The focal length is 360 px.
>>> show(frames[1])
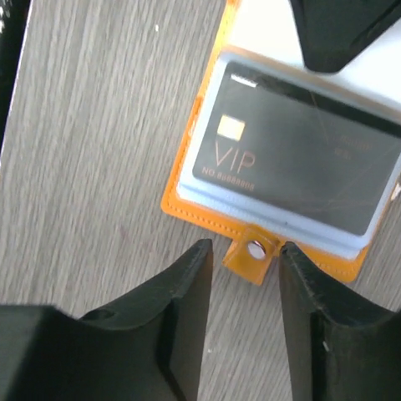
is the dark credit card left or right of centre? Right.
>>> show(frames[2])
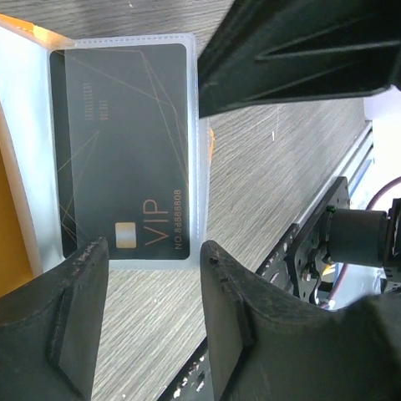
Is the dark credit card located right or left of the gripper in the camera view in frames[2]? Left.
